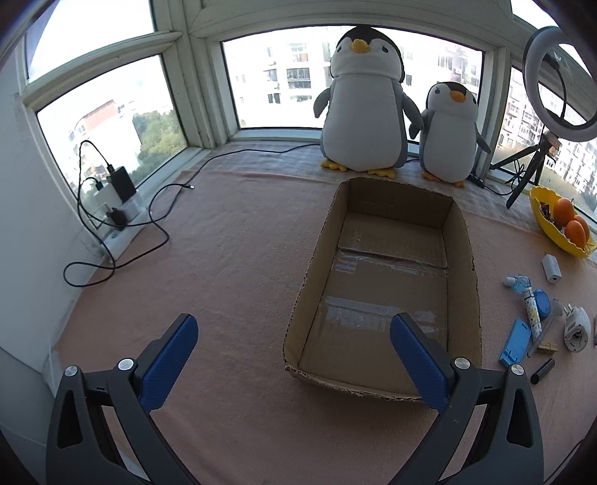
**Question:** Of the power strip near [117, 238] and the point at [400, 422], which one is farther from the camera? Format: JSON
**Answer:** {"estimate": "power strip near [117, 238]"}

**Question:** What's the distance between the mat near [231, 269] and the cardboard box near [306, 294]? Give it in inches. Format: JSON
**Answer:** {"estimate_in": 5.2}

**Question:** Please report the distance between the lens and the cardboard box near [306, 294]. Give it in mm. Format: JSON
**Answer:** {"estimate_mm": 206}

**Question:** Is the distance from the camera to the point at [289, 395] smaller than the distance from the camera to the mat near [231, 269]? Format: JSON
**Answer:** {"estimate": true}

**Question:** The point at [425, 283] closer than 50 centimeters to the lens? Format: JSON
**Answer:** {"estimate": true}

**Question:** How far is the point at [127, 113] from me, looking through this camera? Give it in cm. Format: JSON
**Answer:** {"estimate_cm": 35.7}

